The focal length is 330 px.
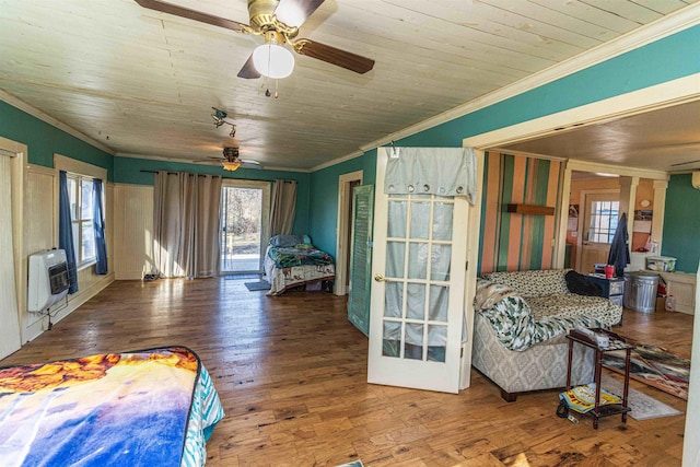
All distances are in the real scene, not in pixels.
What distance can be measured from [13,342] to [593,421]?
527 cm

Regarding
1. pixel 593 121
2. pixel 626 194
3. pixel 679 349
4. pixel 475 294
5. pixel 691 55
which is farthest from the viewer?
pixel 626 194

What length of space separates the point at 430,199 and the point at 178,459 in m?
2.39

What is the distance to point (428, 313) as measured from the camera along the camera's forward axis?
2.91 metres

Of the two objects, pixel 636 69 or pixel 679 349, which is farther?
pixel 679 349

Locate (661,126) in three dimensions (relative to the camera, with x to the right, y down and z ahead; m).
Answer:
(2.83, -0.97, 3.01)

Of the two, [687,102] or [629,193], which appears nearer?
[687,102]

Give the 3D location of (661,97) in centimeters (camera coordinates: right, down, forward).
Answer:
(148, -65, 157)

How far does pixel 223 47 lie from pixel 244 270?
247 inches

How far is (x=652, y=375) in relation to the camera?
323 centimetres

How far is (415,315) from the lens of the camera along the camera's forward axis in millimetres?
2945

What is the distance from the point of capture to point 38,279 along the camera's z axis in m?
3.58

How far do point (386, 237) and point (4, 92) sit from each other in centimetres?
373

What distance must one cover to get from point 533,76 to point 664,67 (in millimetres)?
725

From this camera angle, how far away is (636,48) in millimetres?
1691

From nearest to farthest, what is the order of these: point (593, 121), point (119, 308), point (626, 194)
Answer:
point (593, 121) → point (119, 308) → point (626, 194)

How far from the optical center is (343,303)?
18.3ft

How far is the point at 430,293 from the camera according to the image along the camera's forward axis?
2.90 metres

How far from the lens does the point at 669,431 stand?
2406 mm

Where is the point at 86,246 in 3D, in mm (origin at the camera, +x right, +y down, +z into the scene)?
(-4357, 217, 5477)

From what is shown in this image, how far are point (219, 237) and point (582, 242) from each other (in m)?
8.06

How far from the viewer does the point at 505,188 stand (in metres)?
4.07

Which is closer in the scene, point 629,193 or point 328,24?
point 328,24
